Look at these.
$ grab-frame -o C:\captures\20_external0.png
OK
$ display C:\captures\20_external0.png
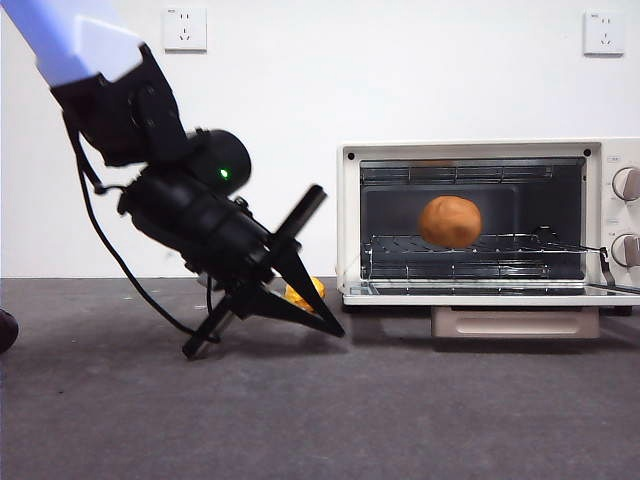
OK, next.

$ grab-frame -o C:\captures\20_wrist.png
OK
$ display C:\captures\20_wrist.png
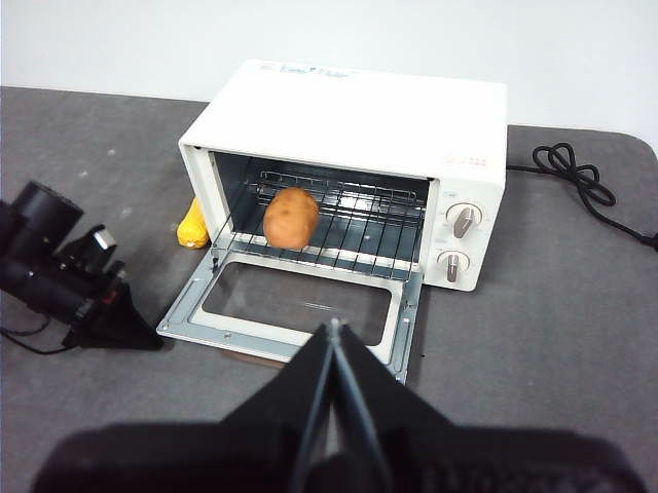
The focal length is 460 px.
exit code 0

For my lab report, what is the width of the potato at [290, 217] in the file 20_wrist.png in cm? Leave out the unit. 6.3
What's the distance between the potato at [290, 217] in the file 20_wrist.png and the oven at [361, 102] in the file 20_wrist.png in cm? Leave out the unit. 17.0
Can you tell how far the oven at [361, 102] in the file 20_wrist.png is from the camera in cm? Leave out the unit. 56.8
